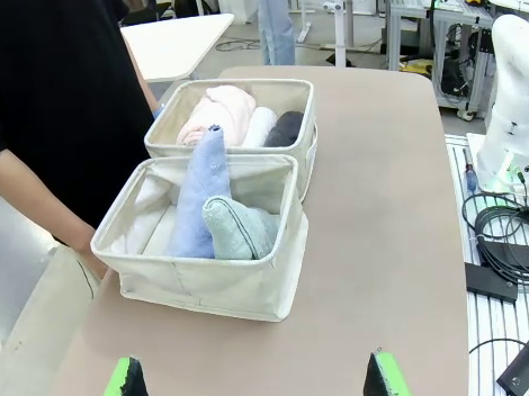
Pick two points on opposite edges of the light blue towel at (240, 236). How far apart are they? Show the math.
True size ~ 7.1 cm
Edges: (240, 203), (240, 259)
Apparent size = 259 - 203 = 56 px
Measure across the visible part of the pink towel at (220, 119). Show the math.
True size ~ 10.5 cm
Edges: (193, 110), (247, 129)
Apparent size = sqrt((247 - 193)**2 + (129 - 110)**2) = 57 px
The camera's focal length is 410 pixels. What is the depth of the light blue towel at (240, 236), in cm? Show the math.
Distance = focal length * true size / apparent size = 410 * 7.1 / 56 = 52.0 cm
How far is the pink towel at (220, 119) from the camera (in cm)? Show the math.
Distance = focal length * true size / apparent size = 410 * 10.5 / 57 = 75.5 cm
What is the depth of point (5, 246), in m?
2.14
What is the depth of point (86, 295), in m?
1.82
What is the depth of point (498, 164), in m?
0.85
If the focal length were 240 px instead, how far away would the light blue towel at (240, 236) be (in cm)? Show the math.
Distance = focal length * true size / apparent size = 240 * 7.1 / 56 = 30.4 cm
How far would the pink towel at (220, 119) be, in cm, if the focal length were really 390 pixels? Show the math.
Distance = focal length * true size / apparent size = 390 * 10.5 / 57 = 71.8 cm
